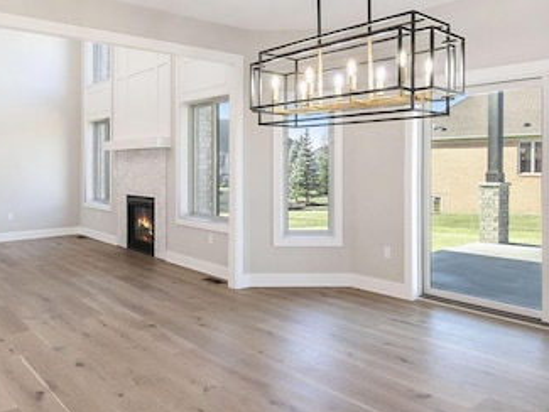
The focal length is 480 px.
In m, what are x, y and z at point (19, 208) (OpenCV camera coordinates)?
(-4.44, 0.00, 9.20)

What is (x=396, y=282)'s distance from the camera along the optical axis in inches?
188

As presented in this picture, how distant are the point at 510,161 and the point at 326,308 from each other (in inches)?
83.6

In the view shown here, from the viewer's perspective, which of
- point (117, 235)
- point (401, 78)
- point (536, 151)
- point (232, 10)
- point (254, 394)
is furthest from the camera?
point (117, 235)

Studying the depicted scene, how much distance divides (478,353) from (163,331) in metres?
2.43

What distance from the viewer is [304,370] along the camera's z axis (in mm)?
3221

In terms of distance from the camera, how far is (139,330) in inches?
163

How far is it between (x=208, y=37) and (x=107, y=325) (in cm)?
288

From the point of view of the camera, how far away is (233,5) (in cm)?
443

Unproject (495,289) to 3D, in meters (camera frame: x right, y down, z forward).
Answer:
(2.13, 0.80, 4.47)

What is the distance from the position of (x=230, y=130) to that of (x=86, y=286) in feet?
7.58

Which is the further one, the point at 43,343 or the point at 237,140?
the point at 237,140

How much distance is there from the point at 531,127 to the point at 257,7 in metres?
2.69

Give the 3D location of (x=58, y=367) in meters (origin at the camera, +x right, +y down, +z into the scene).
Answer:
(-1.39, 1.05, 3.47)

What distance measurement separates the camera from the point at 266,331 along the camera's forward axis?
13.1 feet

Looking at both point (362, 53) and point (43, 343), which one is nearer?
point (43, 343)

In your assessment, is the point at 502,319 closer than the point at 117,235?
Yes

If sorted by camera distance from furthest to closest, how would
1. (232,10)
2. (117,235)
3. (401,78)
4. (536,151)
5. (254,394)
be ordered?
(117,235), (232,10), (536,151), (254,394), (401,78)

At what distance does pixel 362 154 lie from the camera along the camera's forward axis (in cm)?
501

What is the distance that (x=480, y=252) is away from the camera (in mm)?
4739

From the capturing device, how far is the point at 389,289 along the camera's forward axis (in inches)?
190

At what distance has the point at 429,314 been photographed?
417 centimetres

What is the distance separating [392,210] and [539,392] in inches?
91.3
